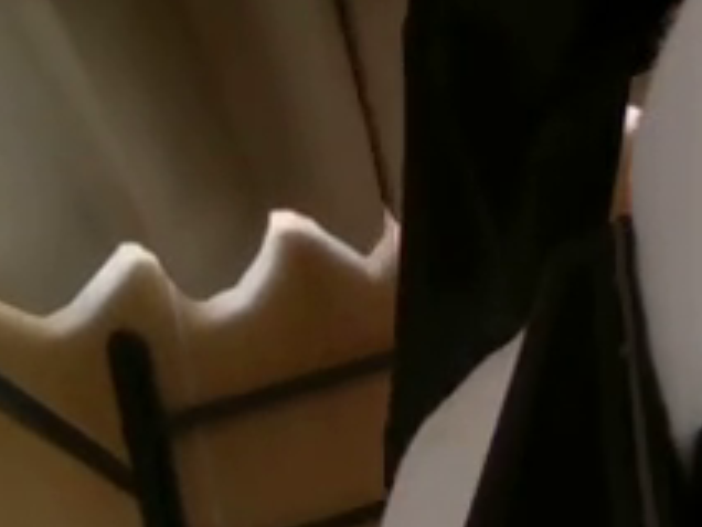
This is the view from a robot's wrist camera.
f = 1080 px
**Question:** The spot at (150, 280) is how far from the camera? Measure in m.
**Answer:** 1.38 meters.

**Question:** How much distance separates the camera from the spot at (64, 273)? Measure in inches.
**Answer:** Estimated at 50 inches.

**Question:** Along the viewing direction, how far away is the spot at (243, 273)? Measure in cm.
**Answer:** Estimated at 134 centimeters.

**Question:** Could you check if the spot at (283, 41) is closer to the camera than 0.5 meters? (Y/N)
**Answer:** N

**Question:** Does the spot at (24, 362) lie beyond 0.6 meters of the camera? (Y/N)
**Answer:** Y

